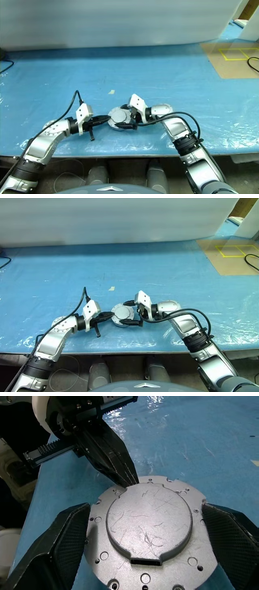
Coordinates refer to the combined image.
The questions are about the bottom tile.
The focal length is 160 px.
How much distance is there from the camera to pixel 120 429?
27.6 centimetres

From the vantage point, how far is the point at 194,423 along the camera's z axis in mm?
261

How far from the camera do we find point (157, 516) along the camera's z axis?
9.4cm

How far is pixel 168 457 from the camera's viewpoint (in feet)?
0.688

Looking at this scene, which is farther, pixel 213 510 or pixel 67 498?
pixel 67 498

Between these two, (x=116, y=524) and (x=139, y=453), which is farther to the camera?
(x=139, y=453)

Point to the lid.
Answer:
(149, 517)

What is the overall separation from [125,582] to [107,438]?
4.07 inches

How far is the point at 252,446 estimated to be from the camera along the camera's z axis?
203 millimetres

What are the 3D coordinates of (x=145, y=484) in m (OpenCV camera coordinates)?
(0.013, -0.007, 0.115)

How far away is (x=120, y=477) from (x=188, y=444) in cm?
14.8

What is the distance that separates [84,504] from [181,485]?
68mm

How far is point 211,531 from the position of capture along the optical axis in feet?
0.290

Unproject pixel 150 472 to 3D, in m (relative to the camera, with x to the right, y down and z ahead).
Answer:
(0.029, -0.025, 0.194)

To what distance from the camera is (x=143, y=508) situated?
9.9cm

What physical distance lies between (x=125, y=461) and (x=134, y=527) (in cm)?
5.7

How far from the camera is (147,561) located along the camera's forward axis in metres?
0.079

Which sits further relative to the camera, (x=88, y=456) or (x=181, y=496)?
(x=88, y=456)
